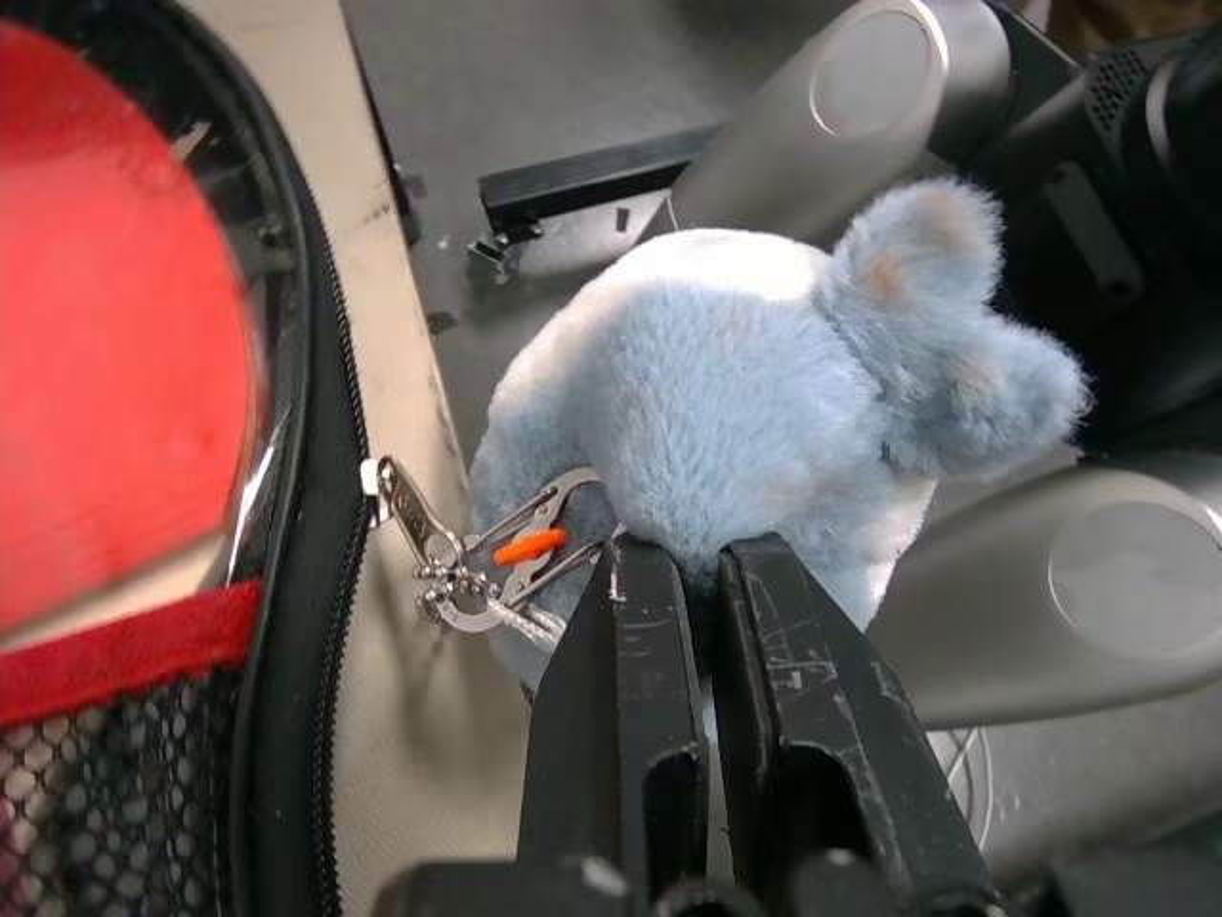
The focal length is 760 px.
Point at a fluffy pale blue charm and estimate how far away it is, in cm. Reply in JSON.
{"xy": [745, 381], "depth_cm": 9.3}
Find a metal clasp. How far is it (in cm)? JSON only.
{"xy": [461, 570], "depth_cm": 11.2}
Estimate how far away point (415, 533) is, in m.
0.136
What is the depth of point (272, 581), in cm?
12.0
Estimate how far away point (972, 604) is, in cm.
30.4
